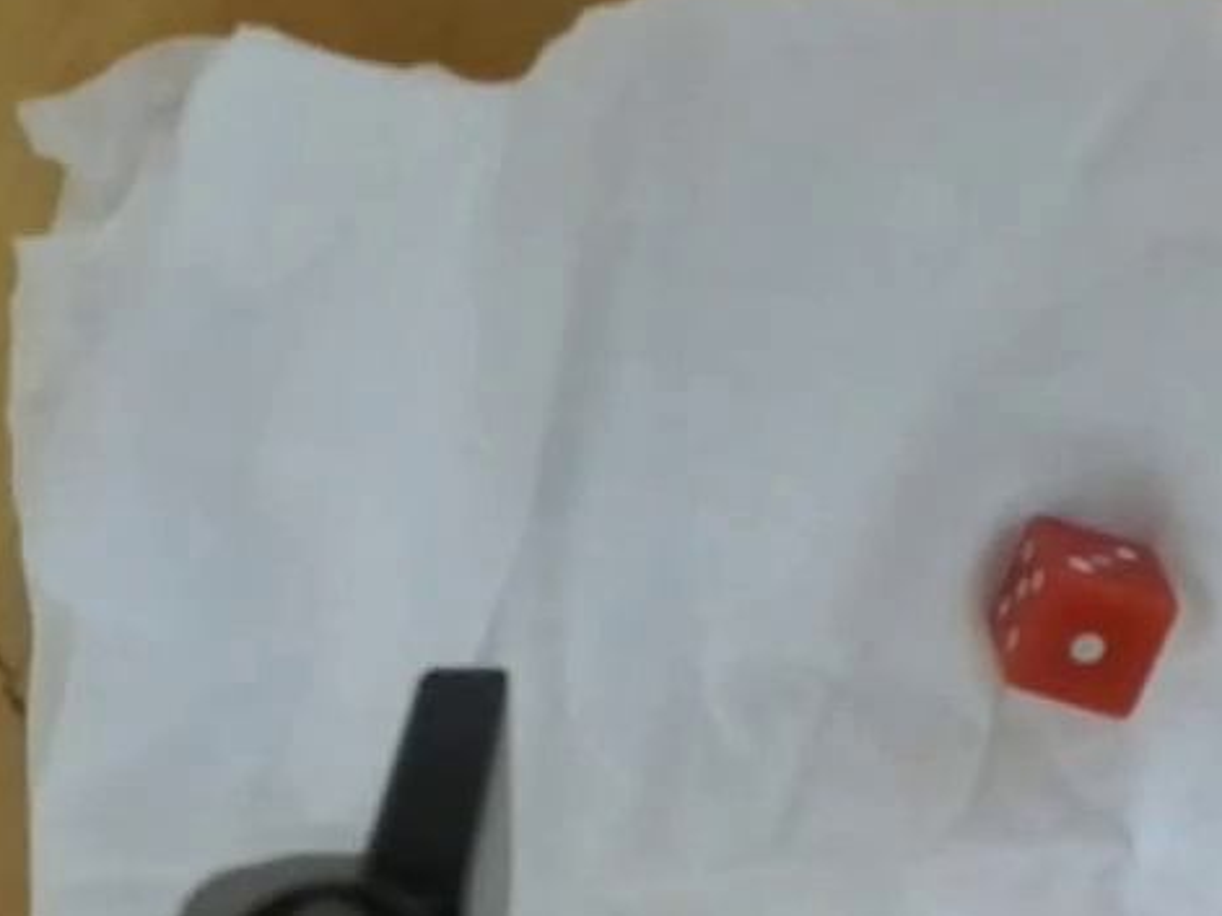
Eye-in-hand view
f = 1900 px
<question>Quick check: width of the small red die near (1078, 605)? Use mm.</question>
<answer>around 18mm</answer>
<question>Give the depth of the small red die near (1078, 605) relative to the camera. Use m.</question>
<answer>around 0.204m</answer>
